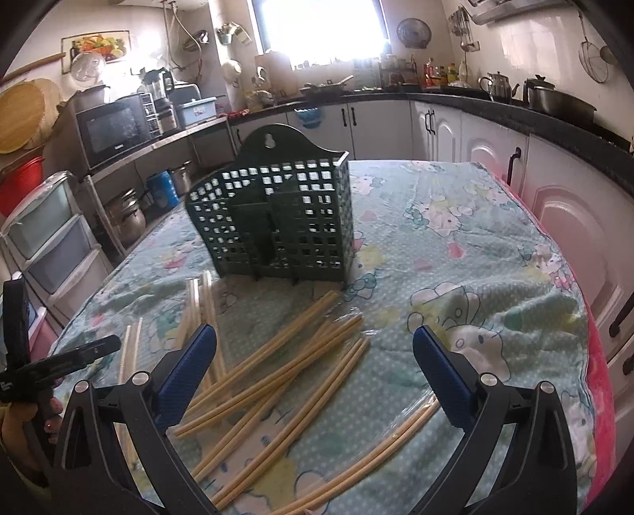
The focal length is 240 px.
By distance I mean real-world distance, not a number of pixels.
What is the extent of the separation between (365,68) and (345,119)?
721 mm

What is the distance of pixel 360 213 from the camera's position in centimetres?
36.7

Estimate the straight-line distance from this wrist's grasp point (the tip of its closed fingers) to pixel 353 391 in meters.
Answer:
0.076

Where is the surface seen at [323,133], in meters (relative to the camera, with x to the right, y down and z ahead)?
(0.056, -0.849, 1.466)

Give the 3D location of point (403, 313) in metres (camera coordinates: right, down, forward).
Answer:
(0.080, 0.048, 0.207)

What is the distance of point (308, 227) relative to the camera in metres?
0.222

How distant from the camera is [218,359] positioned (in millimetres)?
199

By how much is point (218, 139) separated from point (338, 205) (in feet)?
5.817

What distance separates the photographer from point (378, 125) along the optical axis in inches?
53.99

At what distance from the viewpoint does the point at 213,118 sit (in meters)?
1.381

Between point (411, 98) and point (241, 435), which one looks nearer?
point (241, 435)

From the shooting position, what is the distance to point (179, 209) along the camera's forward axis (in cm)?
55.3

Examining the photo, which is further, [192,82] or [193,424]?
[192,82]

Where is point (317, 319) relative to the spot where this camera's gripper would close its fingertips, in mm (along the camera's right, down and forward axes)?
(1, 19, 94)

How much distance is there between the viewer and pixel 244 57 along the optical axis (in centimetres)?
152.2

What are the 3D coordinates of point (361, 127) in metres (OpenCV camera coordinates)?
(0.303, -0.870, 1.399)

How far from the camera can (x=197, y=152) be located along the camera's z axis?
164.1cm

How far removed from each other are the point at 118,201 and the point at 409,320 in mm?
1092

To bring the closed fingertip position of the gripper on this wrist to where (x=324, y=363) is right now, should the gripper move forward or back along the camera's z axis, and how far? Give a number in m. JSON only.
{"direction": "forward", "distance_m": 0.058}

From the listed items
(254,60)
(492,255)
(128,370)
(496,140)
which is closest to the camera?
(128,370)

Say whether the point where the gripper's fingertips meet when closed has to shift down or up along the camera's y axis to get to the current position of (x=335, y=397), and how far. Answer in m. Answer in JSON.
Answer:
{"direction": "down", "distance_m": 0.066}

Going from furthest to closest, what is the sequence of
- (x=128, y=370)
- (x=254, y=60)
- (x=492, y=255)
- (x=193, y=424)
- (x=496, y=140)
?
1. (x=254, y=60)
2. (x=496, y=140)
3. (x=492, y=255)
4. (x=128, y=370)
5. (x=193, y=424)

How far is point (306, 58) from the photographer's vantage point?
1.574 meters

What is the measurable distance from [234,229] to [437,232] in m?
0.255

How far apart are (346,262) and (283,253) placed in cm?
6.5

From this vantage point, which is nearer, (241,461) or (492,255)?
(241,461)

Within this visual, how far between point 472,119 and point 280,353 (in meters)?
0.788
